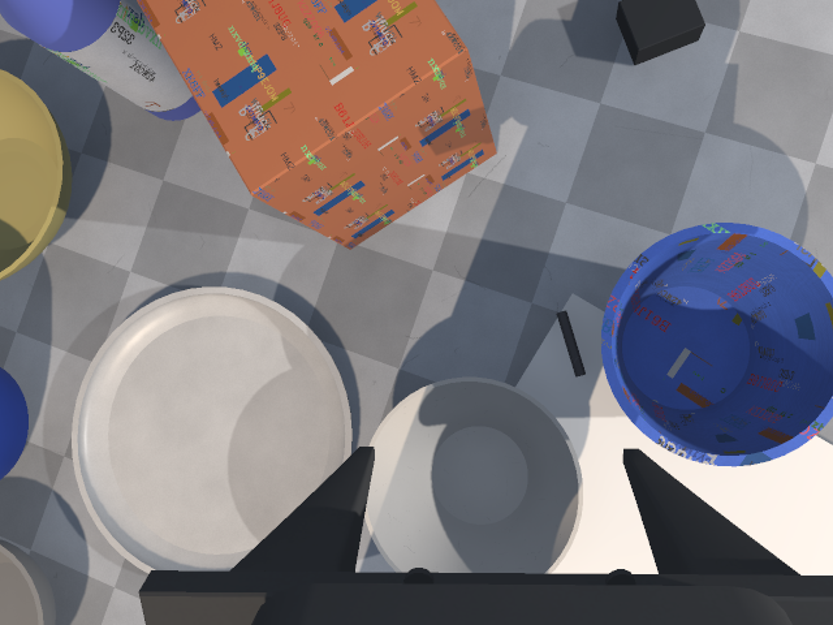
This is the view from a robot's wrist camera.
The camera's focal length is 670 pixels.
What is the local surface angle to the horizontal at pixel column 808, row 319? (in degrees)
82°
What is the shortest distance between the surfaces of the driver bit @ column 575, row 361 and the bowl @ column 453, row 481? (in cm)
3.8 centimeters
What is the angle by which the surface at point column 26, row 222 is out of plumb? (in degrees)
90°
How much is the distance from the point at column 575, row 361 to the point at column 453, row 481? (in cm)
9.0 centimeters
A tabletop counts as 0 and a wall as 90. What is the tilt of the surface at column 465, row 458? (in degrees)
0°
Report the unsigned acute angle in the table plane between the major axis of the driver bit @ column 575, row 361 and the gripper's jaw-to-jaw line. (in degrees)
73°
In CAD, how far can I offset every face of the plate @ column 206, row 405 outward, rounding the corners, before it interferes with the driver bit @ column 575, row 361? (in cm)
12.0 centimeters
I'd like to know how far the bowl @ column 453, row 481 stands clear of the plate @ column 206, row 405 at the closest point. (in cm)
3.1 centimeters
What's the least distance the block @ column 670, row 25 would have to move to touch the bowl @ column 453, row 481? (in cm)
18.5 centimeters
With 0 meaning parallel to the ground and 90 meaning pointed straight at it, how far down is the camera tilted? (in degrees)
77°
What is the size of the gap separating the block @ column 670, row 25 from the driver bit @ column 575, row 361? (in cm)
13.8 centimeters
